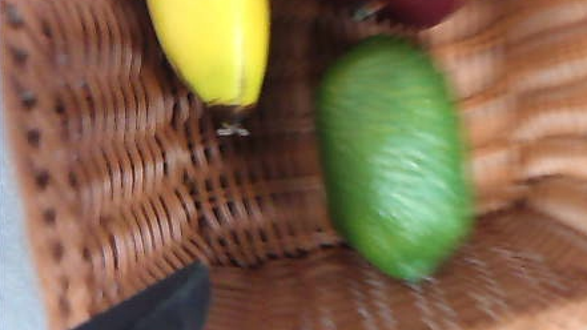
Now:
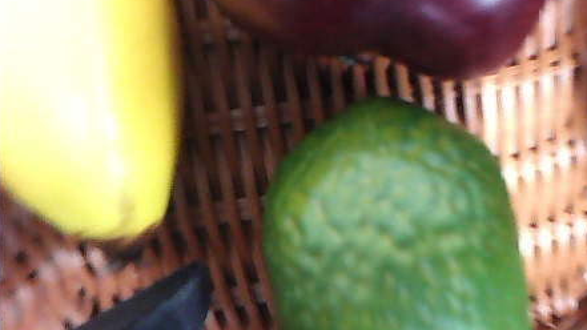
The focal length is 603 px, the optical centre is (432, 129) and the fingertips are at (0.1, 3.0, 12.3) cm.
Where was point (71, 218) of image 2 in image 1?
[211, 91]
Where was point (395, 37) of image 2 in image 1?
out of view
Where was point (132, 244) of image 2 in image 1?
[239, 113]
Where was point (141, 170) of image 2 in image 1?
[249, 66]
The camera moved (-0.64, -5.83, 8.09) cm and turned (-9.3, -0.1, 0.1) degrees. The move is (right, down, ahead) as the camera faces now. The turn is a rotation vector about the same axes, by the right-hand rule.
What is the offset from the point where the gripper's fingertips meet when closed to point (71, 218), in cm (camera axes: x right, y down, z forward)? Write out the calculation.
In image 1: (211, 91)
Lens distortion: small
Without the rotation = (211, 91) rotated by (9.3, 0.1, -0.1) degrees = (207, -9)
Parallax in y = -9 − 218 = -227 px
Pixels from centre = -9 − 129 = -138 px
Depth = (focal length × move down − pixels from centre × move ahead) ÷ parallax = (603 × (-5.83) − (-138) × 8.09) ÷ (-227) = (-3515.49 − (-1116.42)) ÷ (-227) = -2399.07 ÷ (-227) = 10.6 cm
Right of the camera = (x − centre x) × depth ÷ focal length = (71 − 432) × 10.6 ÷ 603 = -6.3 cm
Down from the camera = (y − centre y) × depth ÷ focal length = (218 − 129) × 10.6 ÷ 603 = 1.6 cm
From the fingertips = (right, down, depth) − fingertips = (-6.3, 1.6, 10.6) − (0.1, 3.0, 12.3) = (-6.4, -1.4, -1.7) cm
Between the fingers? no
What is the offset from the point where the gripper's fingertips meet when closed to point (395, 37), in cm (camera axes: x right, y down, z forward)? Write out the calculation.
In image 1: out of view, so can't triangulate
Depth ≈ 10.3 cm
Right of the camera = (x − centre x) × depth ÷ focal length = (395 − 432) × 10.3 ÷ 603 = -0.6 cm
Down from the camera = (y − centre y) × depth ÷ focal length = (37 − 129) × 10.3 ÷ 603 = -1.6 cm
From the fingertips = (right, down, depth) − fingertips = (-0.6, -1.6, 10.3) − (0.1, 3.0, 12.3) = (-0.7, -4.6, -2.0) cm
Between the fingers? no
